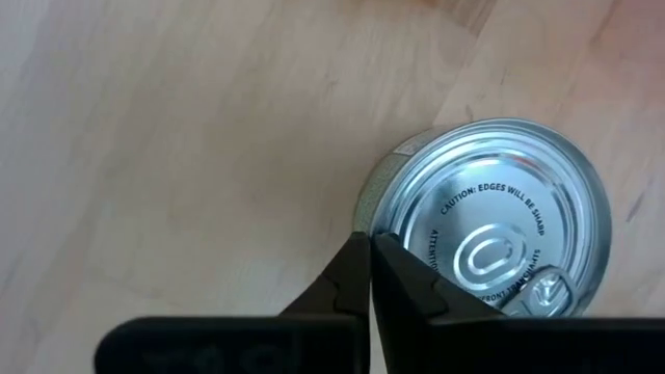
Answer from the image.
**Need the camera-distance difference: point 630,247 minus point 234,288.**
Compared with point 234,288, point 630,247 is farther from the lens by 0.021m.

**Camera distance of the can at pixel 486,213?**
Looking through the camera, the can at pixel 486,213 is about 0.115m away.

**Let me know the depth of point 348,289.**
Point 348,289 is at a depth of 0.067m.

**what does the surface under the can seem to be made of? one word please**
wood

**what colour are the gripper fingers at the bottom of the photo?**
black

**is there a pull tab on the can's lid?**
yes, there is

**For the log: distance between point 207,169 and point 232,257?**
The estimated distance from point 232,257 to point 207,169 is 0.034m.

